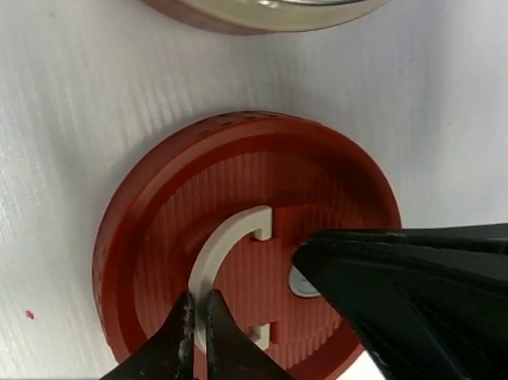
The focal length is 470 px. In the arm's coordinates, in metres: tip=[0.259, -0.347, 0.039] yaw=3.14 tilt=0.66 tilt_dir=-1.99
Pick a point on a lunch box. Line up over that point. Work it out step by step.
Lunch box: pixel (268, 8)
Going straight down, the gripper lands at: (186, 285)
Gap right in the picture ≈ 0.008 m
Gap up in the picture ≈ 0.080 m
Picture right, in the arm's axes = (cos(yaw), sin(yaw)) = (cos(3.14), sin(3.14)) = (-1.000, 0.002)
Picture up, in the arm's axes = (-sin(yaw), cos(yaw)) = (-0.002, -1.000)
Move = gap right · picture right + gap up · picture up = 0.008 · (-1.000, 0.002) + 0.080 · (-0.002, -1.000) = (-0.008, -0.080) m
Target = tip + move = (0.259, -0.347) + (-0.008, -0.080) = (0.251, -0.427) m
Distance to move = √((-0.008)² + (-0.080)²) = 0.080 m
Lined up before moving (within 0.02 m)? 0.080 ≥ 0.02, so no
